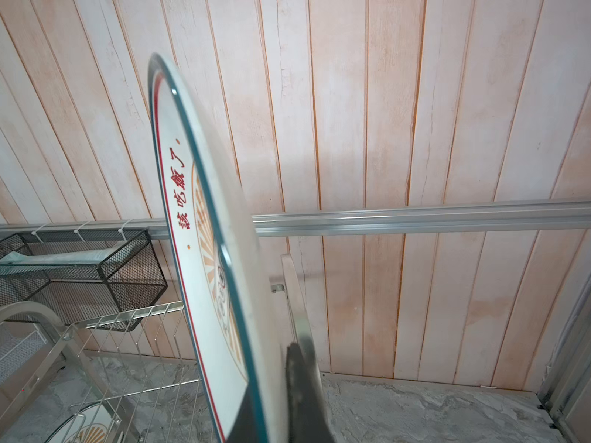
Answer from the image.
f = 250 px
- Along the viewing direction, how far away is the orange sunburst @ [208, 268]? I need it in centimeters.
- 18.1 cm.
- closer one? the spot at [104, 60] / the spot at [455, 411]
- It's the spot at [104, 60].
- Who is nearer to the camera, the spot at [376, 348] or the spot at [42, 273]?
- Looks like the spot at [42, 273].
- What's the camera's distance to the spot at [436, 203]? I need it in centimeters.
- Close to 41.4 cm.
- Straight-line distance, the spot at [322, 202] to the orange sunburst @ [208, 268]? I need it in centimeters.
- I'd say 28.8 cm.
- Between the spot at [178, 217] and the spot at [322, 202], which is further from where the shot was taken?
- Farther: the spot at [322, 202]
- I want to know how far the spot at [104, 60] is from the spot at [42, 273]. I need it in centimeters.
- Roughly 35.1 cm.
